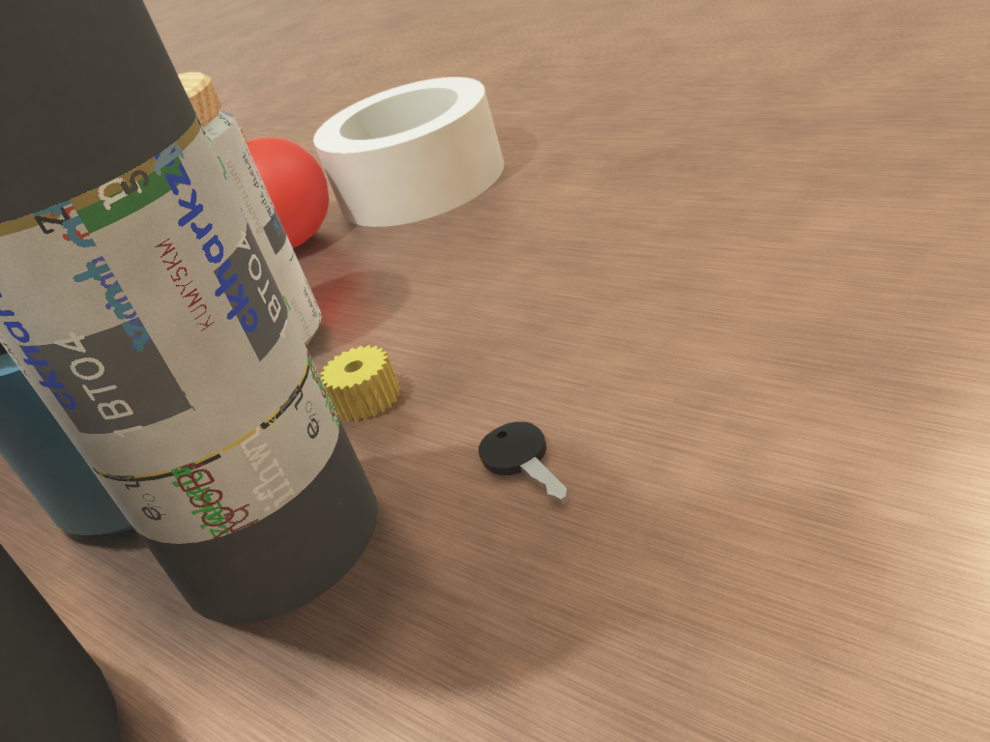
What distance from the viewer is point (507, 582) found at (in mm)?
274

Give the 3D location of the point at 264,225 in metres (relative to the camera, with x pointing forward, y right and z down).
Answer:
(0.390, -0.104, -0.065)

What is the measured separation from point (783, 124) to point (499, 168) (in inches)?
6.58

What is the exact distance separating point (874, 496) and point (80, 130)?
240mm

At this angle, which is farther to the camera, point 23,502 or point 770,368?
point 23,502

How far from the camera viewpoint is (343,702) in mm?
254

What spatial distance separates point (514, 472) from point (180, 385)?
0.125 meters

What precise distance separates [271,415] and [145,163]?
0.265 feet

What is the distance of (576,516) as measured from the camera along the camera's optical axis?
0.949 feet

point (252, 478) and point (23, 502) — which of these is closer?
point (252, 478)

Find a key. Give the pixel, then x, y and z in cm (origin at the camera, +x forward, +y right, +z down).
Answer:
[520, 456], at (31.5, 0.9, 3.1)

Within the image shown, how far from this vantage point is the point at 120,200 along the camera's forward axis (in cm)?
21.1

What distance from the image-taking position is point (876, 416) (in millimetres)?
290

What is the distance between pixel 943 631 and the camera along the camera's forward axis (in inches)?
8.81

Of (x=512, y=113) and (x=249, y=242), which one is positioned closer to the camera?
(x=249, y=242)

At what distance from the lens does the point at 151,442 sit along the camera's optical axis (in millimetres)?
243

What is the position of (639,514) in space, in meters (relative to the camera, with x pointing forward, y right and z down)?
(0.283, 0.047, 0.047)

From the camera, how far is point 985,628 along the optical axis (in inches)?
8.72
